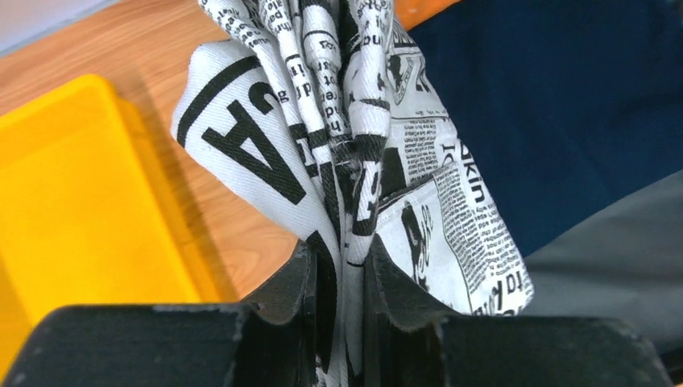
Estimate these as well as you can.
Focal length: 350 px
| range to the spot at <512, 305> | 9.8 inches. |
| the newspaper-print cloth at <322, 145> distance from viewpoint | 4.6 inches. |
| distance between the spot at <512, 305> and the spot at <88, 254> | 17.6 inches. |
| 3D distance between the spot at <204, 222> and the newspaper-print cloth at <322, 145> | 12.5 inches. |
| farther target (the spot at <353, 168>, the spot at <61, 251>) | The spot at <61, 251>. |
| deeper object, the spot at <43, 179> vs the spot at <523, 189> | The spot at <43, 179>. |
| 3D distance between the spot at <523, 189> and the spot at <61, 251> | 19.7 inches. |
